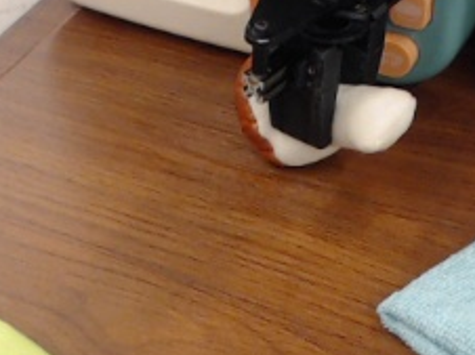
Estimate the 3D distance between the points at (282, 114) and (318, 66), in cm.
4.3
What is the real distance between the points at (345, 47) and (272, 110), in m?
0.042
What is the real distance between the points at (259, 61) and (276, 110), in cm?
5.1
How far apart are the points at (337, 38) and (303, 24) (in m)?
0.037
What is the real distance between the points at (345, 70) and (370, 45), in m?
0.020
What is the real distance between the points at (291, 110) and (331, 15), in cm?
5.1
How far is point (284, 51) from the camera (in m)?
0.498
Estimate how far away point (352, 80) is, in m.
0.544
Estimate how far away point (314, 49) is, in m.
0.496
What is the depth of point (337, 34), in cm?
51.4
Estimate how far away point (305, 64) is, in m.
0.495
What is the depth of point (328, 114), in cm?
52.0
